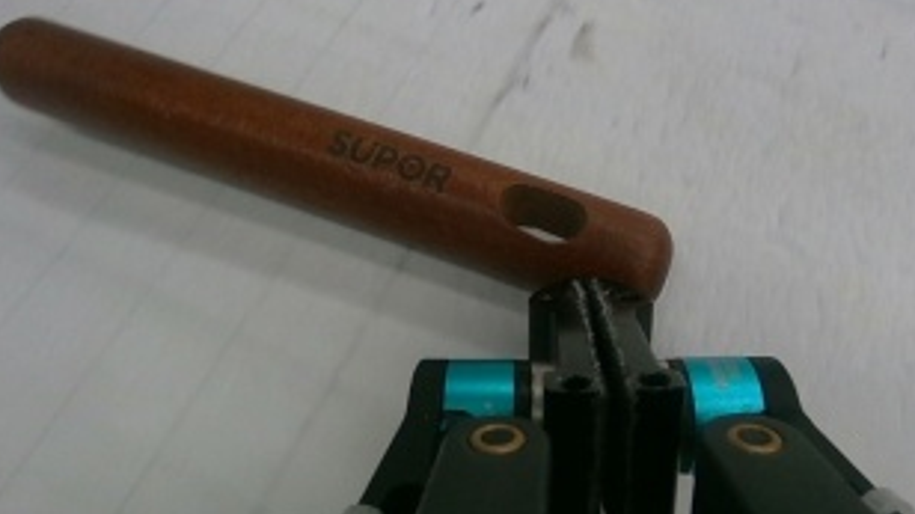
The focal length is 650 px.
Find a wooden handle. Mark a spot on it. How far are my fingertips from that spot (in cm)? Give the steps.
Where the fingertips would meet: at (567, 348), depth ≈ 11.2 cm
Wooden handle: at (509, 224), depth ≈ 9.6 cm
Forward = object depth - fingertip depth = 9.6 - 11.2 = -1.6 cm
Right of the fingertips ≈ -1.0 cm
Down from the fingertips ≈ -1.9 cm
Distance = sqrt(forward^2 + right^2 + down^2) = sqrt((-1.6)^2 + (-1.0)^2 + (-1.9)^2) = 2.7 cm
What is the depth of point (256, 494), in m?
0.105
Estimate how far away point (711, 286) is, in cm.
11.9
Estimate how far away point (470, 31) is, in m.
0.141
